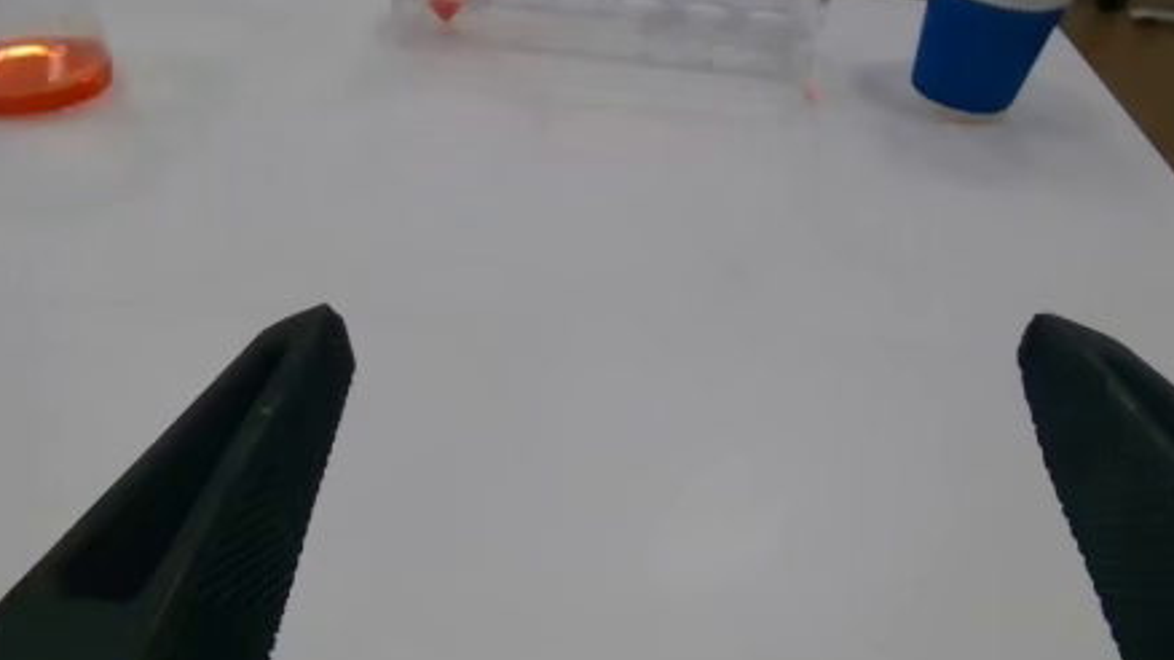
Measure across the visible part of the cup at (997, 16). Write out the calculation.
Real size ≈ 6.7 cm
Opposite edges: (929, 3), (1055, 28)
Size in the image = √((1055 − 929)² + (28 − 3)²) = 128 px
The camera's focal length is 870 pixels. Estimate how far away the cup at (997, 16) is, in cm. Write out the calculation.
Depth = focal length × real size ÷ size in the image = 870 × 6.7 ÷ 128 = 45.5 cm
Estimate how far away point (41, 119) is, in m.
0.414
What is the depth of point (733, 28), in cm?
51.0
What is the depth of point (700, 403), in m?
0.318
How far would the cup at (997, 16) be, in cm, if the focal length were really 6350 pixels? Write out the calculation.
Depth = focal length × real size ÷ size in the image = 6350 × 6.7 ÷ 128 = 332.4 cm
